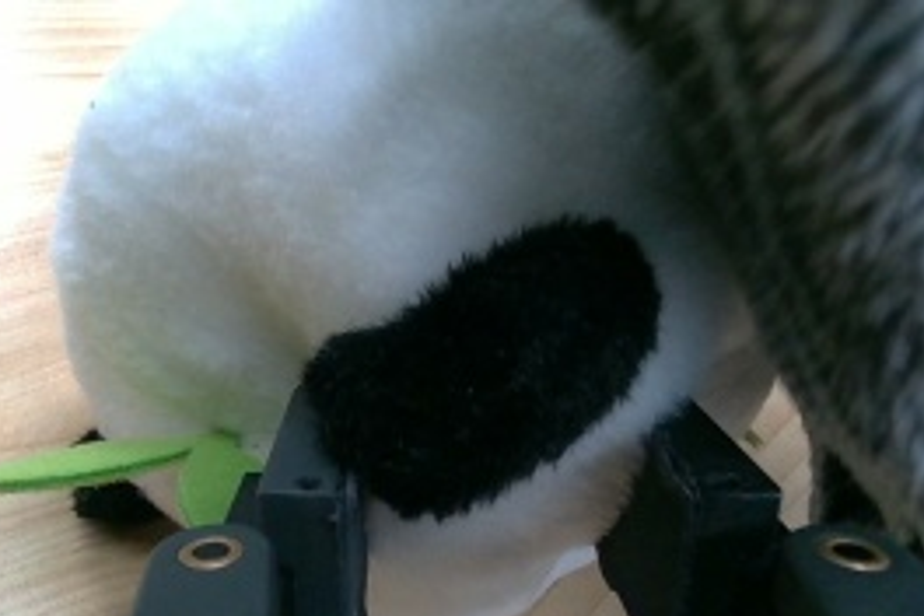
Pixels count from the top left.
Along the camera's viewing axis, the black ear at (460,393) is 0.098 metres out.
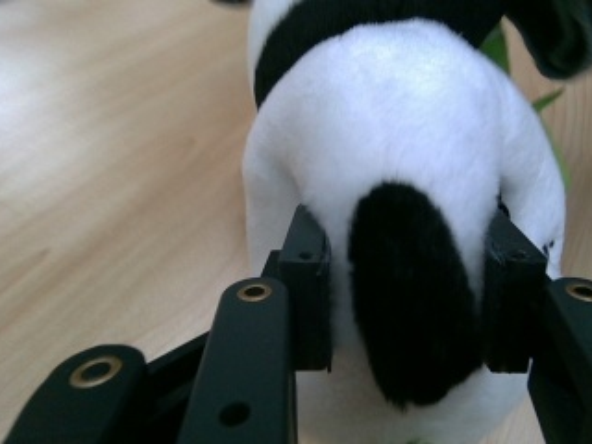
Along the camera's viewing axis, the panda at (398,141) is 0.090 metres out.
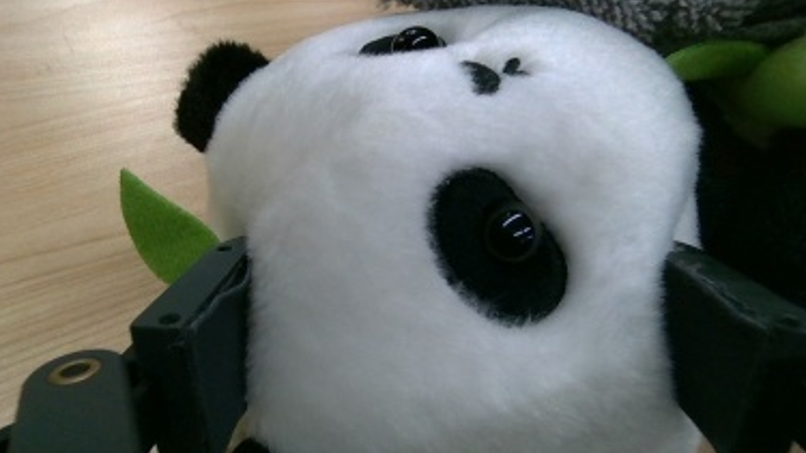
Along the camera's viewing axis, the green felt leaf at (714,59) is 0.104 metres out.
